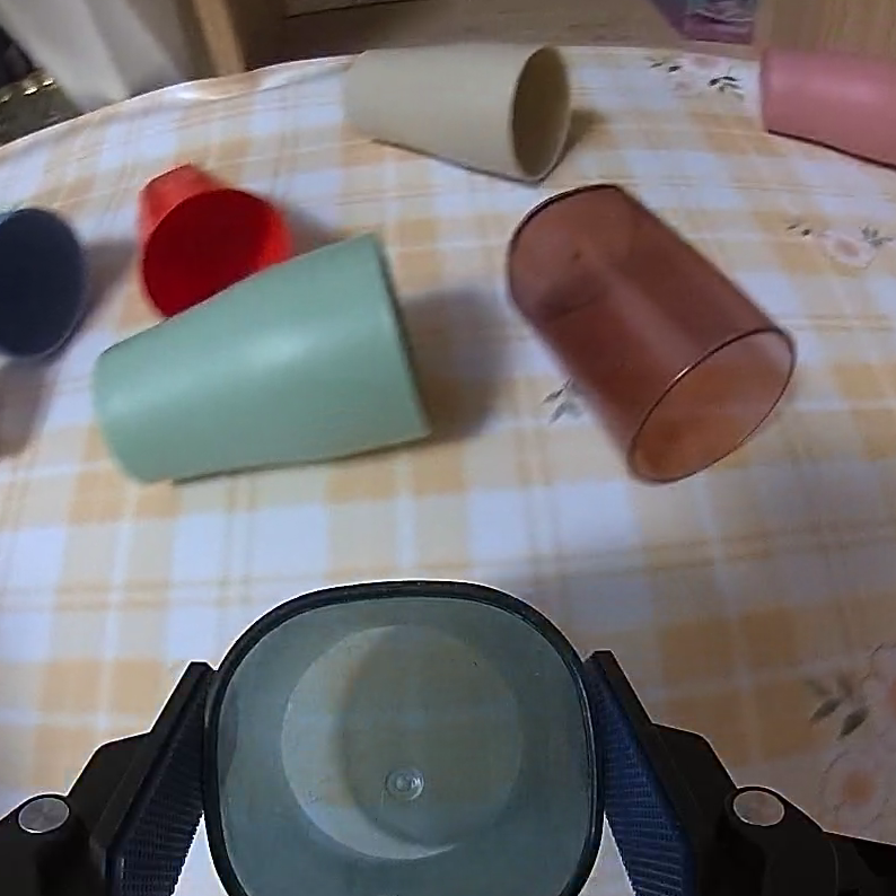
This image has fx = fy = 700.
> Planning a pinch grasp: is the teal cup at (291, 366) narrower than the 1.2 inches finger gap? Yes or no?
No.
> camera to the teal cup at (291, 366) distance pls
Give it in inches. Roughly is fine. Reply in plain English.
I'd estimate 8 inches.
